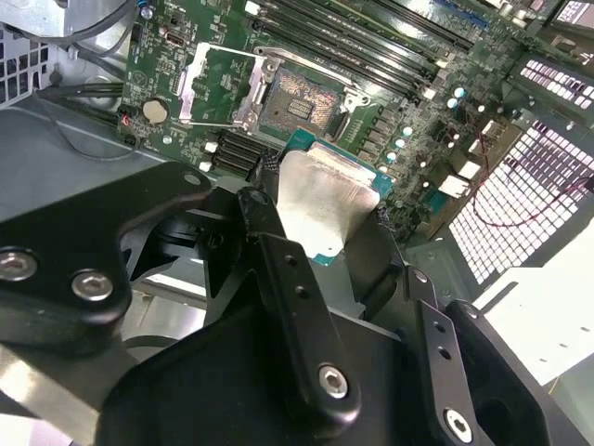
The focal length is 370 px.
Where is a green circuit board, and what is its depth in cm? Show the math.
Pixel: (405, 55)
Endpoints: (148, 19), (475, 132)
Apparent size = √((475 - 148)² + (132 - 19)²) = 346 px
True size ≈ 28.0 cm
Distance = focal length × true size / apparent size = 370 × 28.0 / 346 = 29.9 cm
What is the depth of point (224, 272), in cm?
10.5
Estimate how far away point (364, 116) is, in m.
0.316
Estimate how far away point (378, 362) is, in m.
0.078
